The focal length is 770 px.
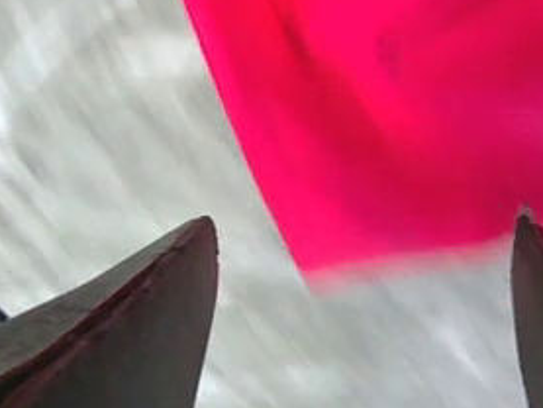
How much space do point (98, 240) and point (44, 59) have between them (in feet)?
0.208

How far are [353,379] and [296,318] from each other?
0.107ft

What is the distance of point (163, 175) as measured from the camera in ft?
0.802

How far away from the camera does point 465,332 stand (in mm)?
256

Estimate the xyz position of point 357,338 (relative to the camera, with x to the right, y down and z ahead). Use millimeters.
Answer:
(30, 45, 266)

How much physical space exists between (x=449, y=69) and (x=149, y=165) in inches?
3.83

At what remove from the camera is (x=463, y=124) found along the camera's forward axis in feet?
0.680

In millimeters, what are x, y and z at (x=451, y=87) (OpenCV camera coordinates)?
(48, -31, 202)

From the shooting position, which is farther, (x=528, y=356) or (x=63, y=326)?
(x=528, y=356)

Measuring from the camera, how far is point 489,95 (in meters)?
0.201

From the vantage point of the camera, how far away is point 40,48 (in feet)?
0.750

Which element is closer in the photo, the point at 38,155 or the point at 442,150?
the point at 442,150

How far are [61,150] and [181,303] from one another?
131mm

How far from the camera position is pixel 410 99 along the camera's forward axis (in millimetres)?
207

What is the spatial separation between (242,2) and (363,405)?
6.09 inches

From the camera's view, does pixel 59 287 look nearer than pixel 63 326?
No

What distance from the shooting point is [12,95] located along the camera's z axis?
24.0 centimetres

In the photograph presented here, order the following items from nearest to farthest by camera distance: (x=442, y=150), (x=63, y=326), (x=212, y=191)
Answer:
(x=63, y=326)
(x=442, y=150)
(x=212, y=191)

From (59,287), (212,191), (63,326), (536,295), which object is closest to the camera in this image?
(63,326)

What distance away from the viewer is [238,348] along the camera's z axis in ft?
0.918

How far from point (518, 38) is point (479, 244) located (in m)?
0.067

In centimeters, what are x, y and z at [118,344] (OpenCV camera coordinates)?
(-1.9, 1.7, 10.2)

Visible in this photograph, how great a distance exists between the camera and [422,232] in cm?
23.0
